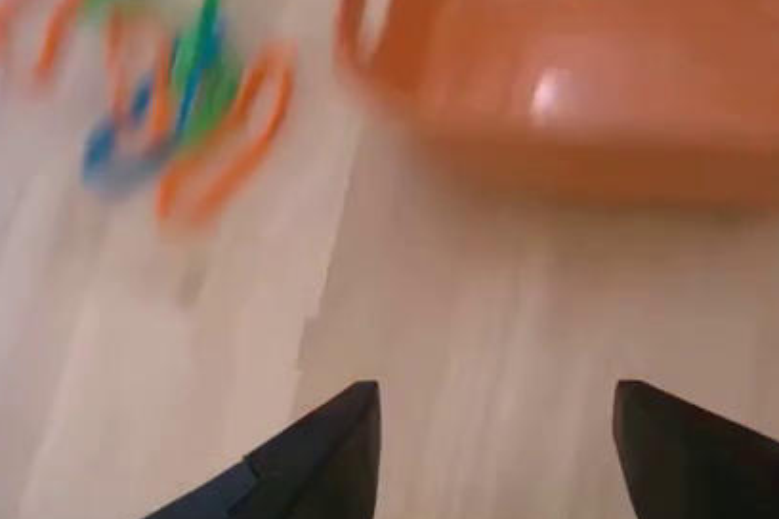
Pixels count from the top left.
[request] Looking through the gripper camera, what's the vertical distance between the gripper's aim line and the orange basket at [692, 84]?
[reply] Up 5.6 cm.
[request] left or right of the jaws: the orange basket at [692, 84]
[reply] Right.
